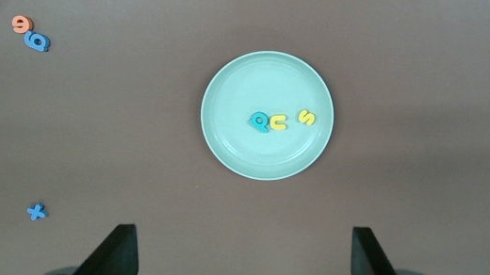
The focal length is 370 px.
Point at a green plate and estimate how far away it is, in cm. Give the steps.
Location: (241, 148)
Endpoints: (201, 115), (334, 115)
Apparent size = 334 - 201 = 133 px
Physical size ≈ 19.9 cm
Distance = focal length * physical size / apparent size = 370 * 19.9 / 133 = 55.4 cm
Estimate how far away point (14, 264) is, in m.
0.623
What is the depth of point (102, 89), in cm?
56.5
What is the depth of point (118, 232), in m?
0.141
